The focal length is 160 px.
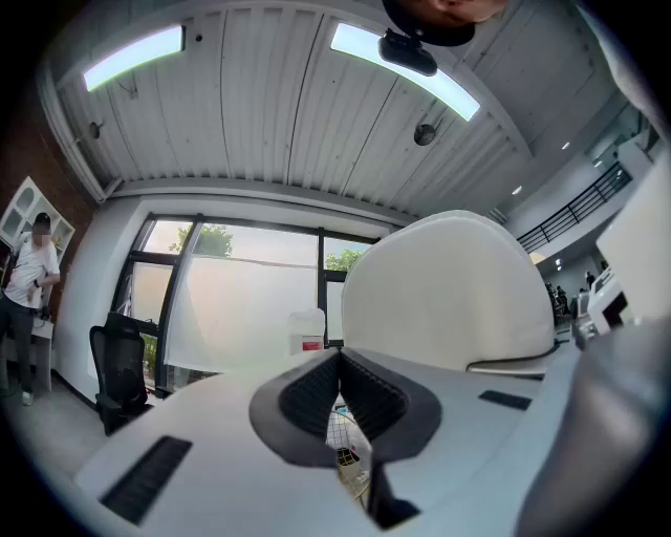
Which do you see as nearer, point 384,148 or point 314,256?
point 384,148

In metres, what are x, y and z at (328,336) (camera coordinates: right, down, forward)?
(-0.077, 0.698, 1.584)

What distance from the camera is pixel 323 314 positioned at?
108.8cm

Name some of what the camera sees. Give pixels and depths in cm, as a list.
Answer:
- cushion (451, 294): 15.1 cm

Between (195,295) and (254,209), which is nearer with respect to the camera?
(195,295)

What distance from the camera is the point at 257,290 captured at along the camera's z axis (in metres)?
1.574

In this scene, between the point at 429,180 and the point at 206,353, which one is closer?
the point at 206,353

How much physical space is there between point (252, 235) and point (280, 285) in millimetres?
757

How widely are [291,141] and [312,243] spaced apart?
1199mm

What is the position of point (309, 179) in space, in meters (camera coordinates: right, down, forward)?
(-0.310, -1.066, 1.707)

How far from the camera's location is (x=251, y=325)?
1.419 metres

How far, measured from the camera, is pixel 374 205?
2060 mm

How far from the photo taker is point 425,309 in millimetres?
169

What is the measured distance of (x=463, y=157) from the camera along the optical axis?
1315 millimetres

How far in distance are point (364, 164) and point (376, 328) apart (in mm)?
1848

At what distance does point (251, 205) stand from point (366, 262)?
1895 mm

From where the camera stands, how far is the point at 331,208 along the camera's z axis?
188.6 centimetres

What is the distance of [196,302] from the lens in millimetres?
1314
